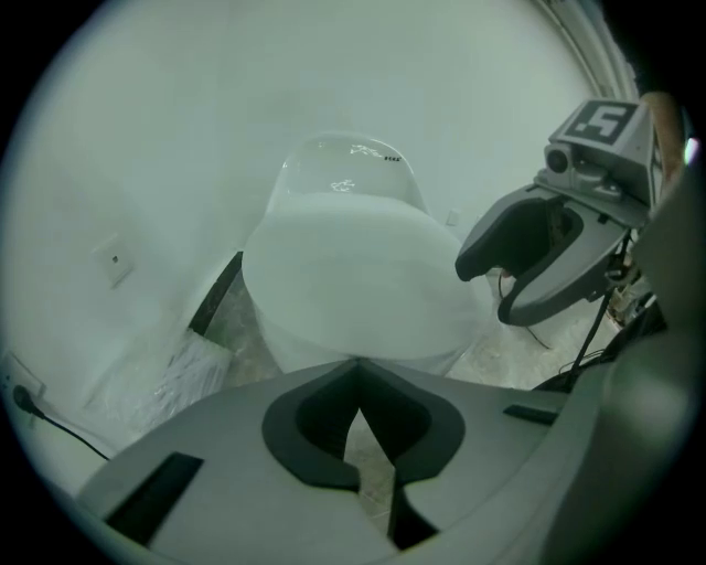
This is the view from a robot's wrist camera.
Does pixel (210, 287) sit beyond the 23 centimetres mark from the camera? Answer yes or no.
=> Yes.
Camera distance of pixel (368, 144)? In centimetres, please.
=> About 36.2 centimetres.
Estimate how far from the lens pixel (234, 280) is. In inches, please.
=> About 28.3 inches.
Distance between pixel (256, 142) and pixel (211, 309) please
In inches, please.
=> About 26.3 inches.
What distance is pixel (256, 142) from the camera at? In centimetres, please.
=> About 47.3 centimetres.
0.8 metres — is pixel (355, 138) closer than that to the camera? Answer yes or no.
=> Yes.
